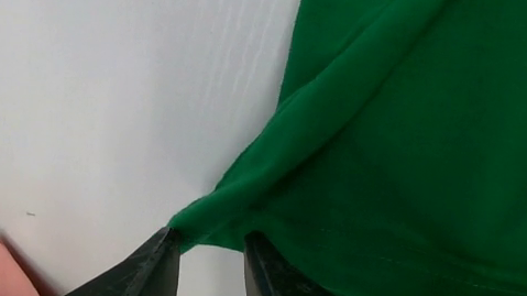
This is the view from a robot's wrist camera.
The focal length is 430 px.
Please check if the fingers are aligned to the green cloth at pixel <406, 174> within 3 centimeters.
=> No
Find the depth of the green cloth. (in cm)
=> 13.6
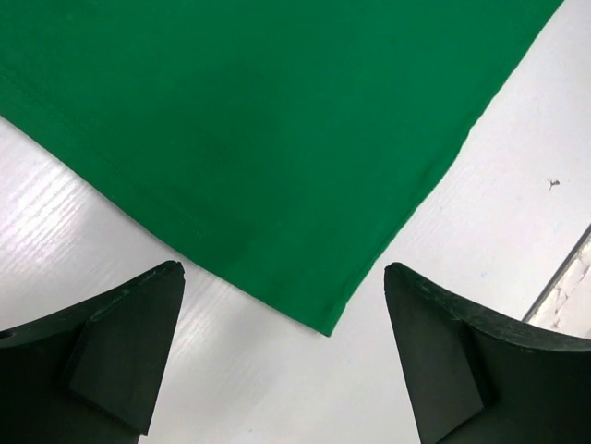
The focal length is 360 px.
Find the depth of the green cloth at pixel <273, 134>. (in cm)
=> 20.9
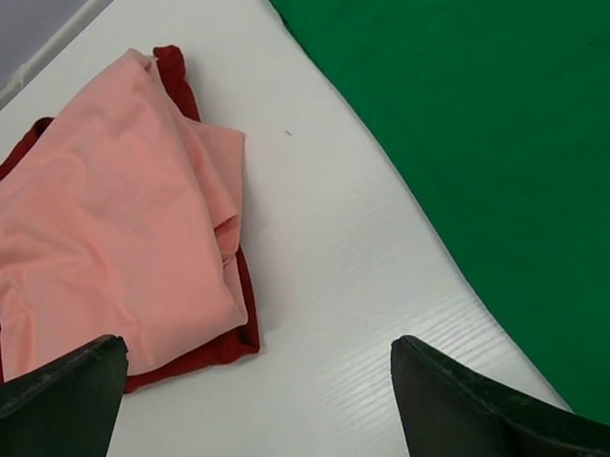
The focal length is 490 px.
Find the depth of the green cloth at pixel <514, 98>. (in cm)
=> 29.6
